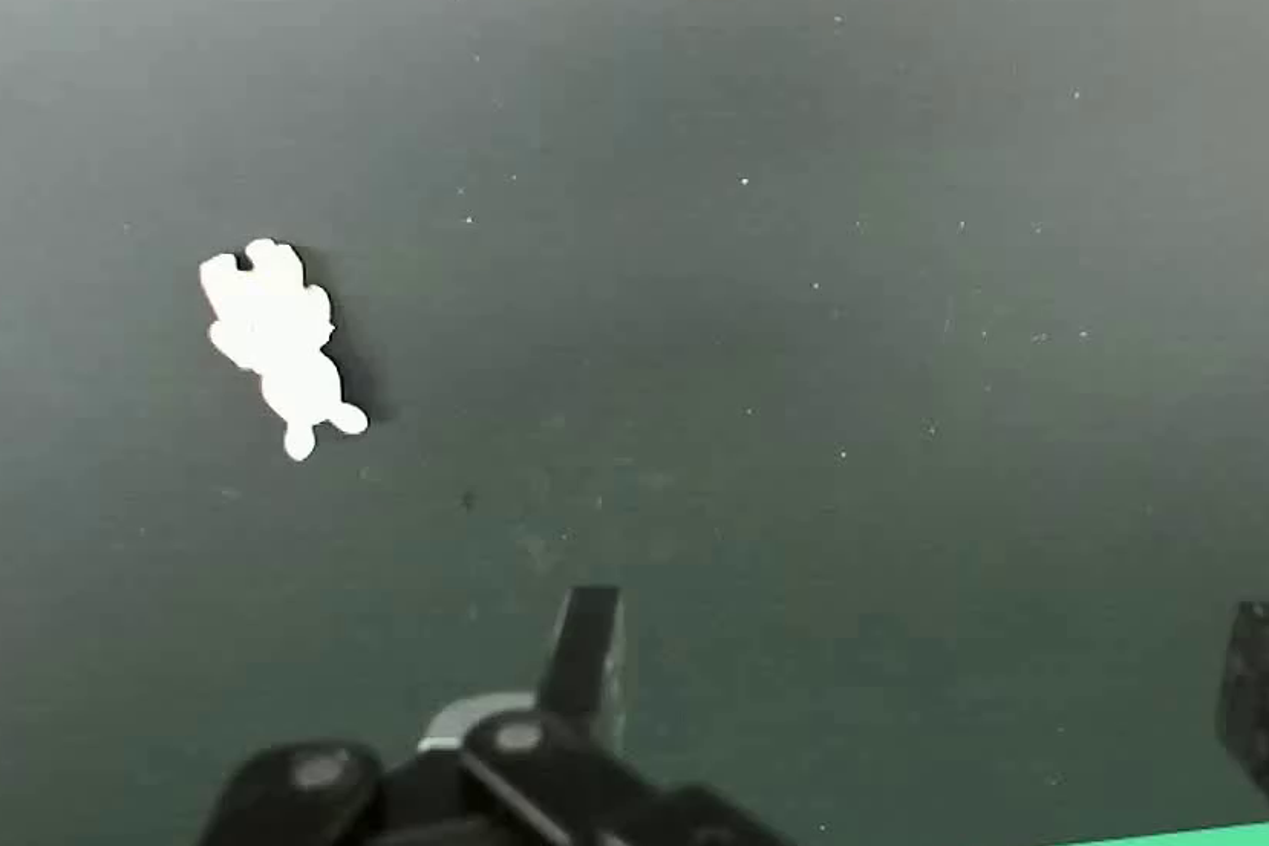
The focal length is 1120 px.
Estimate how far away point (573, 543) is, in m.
0.597
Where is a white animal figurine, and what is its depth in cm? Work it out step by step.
Position in the image: (273, 309)
Edge pixels: (240, 366), (331, 323)
Apparent size = √((331 − 240)² + (366 − 323)²) = 101 px
True size ≈ 4.4 cm
Distance = focal length × true size ÷ apparent size = 1120 × 4.4 ÷ 101 = 48.8 cm
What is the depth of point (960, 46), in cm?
46.5
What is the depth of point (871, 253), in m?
0.513
